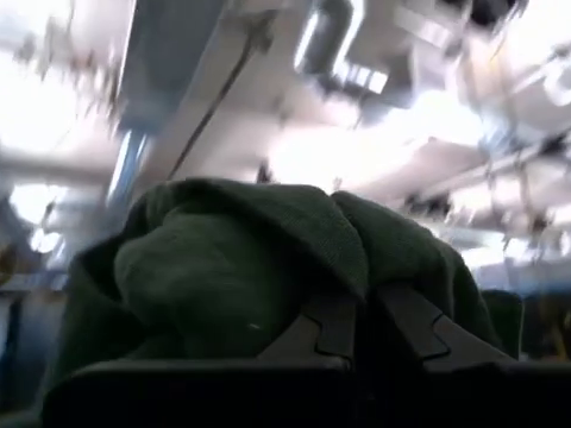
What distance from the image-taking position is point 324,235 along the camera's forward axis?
0.303ft

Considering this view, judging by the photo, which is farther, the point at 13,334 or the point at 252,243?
the point at 13,334

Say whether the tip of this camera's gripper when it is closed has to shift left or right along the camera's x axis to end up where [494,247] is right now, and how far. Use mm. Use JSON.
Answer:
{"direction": "right", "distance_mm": 2099}

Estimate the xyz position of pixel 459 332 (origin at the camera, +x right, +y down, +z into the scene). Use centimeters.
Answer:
(3.0, 2.1, 6.4)

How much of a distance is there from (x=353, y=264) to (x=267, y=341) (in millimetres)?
27

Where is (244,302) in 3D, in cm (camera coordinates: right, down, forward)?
(-0.9, 2.1, 9.1)

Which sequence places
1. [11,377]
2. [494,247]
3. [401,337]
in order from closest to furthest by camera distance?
[401,337]
[11,377]
[494,247]

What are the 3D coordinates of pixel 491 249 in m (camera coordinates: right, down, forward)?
(2.100, 0.358, 3.731)

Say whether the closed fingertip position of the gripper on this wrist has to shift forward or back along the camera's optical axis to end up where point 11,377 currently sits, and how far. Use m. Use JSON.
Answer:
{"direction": "forward", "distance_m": 0.801}

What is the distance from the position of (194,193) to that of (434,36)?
2.69 metres

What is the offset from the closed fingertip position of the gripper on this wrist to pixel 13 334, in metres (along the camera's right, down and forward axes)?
(-0.652, 0.264, 0.843)

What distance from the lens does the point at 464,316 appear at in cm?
10.5

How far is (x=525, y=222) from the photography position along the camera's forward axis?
11.770 ft

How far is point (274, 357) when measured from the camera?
59 mm

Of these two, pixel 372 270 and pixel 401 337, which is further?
pixel 372 270

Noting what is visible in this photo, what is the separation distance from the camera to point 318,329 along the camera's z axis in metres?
0.07

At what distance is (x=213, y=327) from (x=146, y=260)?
0.082 ft

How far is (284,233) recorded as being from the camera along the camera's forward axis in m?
0.09

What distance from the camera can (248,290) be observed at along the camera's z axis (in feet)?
0.30

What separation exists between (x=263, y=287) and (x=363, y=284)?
24mm

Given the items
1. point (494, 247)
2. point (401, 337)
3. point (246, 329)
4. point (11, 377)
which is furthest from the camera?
point (494, 247)

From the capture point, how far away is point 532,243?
11.644ft

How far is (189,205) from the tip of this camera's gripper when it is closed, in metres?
0.05

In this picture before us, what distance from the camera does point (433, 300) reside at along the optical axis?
0.10 metres

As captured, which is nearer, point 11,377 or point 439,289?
point 439,289

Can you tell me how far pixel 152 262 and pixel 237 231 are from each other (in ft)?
0.07

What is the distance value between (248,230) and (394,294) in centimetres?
4.0
